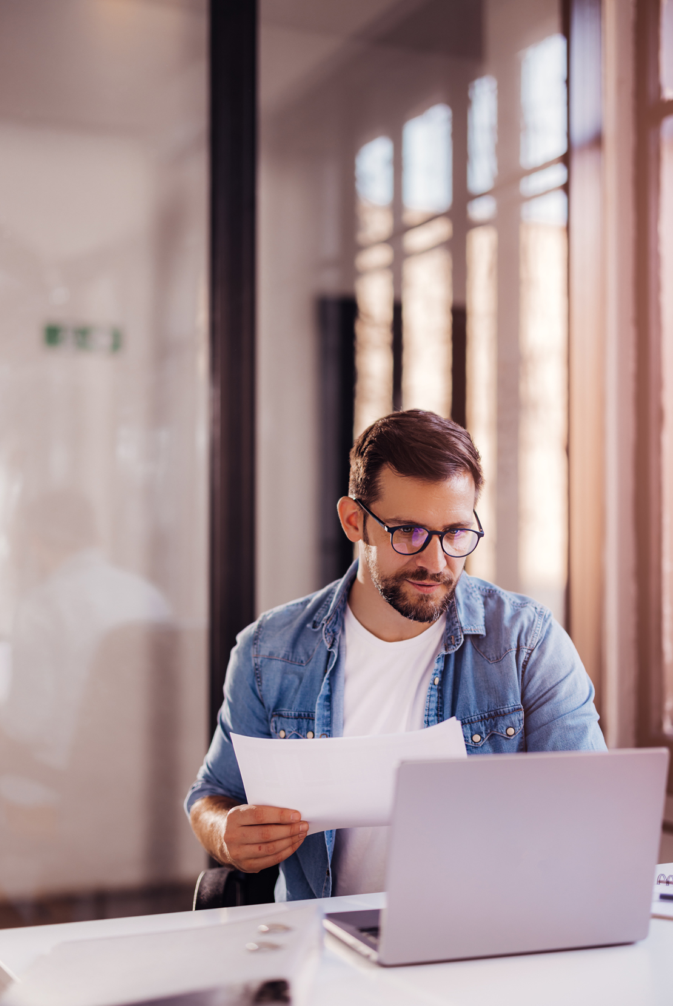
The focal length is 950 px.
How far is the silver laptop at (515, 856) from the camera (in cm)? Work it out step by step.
Endpoints: (325, 916), (652, 895)
Actual span ≈ 36.0 cm
Span in the image = √((652 - 325)² + (916 - 895)²) = 328 px
Distance = focal length · actual span / span in the image = 950 · 36.0 / 328 = 104.3 cm
